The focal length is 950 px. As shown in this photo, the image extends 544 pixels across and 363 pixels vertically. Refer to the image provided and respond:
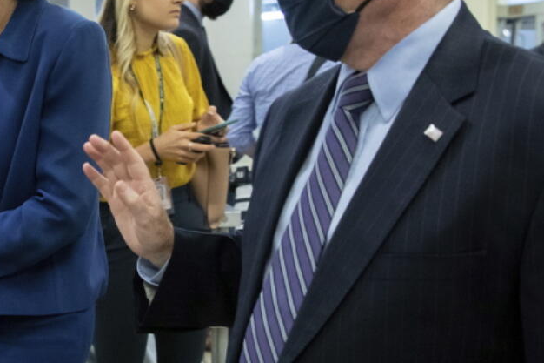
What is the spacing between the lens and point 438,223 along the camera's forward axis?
1.20 metres

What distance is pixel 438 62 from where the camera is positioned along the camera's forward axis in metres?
1.32

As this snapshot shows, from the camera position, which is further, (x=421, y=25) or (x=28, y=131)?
(x=28, y=131)

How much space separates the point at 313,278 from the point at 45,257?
36.1 inches

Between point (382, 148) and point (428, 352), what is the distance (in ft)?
0.88

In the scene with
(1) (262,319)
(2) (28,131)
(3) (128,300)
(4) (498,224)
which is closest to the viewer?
(4) (498,224)

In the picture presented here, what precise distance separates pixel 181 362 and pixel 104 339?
9.9 inches

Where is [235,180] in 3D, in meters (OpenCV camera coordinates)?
(-0.23, -0.01, 5.79)

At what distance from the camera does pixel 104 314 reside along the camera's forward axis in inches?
113

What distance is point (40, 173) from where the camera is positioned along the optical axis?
2.04 meters

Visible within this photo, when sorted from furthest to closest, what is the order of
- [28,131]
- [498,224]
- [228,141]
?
[228,141]
[28,131]
[498,224]

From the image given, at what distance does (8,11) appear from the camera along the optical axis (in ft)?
7.12

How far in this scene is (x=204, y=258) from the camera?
1.66m

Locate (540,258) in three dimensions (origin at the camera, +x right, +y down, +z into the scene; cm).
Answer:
(32, 9, 118)

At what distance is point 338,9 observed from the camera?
139 cm

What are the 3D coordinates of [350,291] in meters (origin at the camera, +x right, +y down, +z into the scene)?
(0.10, 0.14, 1.24)

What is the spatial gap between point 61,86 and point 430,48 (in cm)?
97

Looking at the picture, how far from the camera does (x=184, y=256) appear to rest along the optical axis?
1.63 metres

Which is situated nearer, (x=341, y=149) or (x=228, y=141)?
(x=341, y=149)

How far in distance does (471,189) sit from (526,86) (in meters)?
0.15

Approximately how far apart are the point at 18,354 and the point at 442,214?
1.17 meters

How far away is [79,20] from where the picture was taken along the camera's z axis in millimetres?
2108

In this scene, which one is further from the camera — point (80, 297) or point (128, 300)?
point (128, 300)
